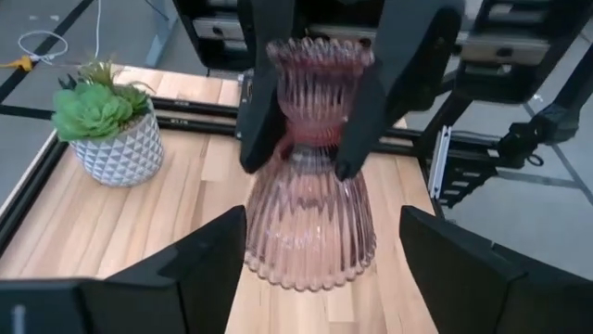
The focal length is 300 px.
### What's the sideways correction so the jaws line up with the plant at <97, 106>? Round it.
Left 30 cm

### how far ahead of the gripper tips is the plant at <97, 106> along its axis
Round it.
33 cm

